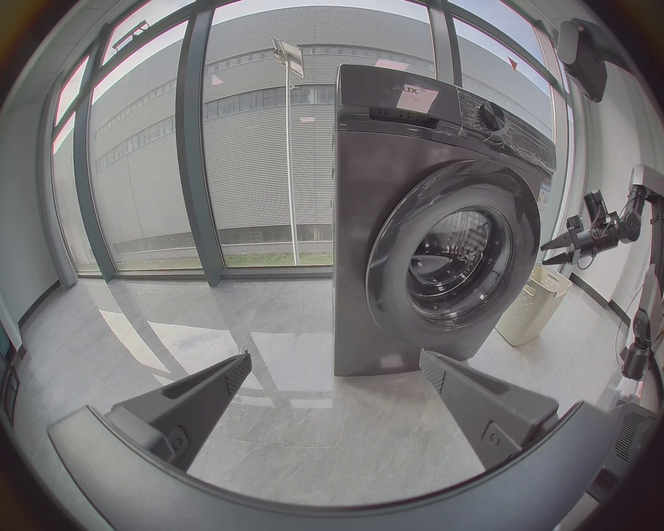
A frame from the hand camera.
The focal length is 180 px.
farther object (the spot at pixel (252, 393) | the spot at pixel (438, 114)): The spot at pixel (252, 393)
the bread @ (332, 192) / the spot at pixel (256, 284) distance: Not in the image
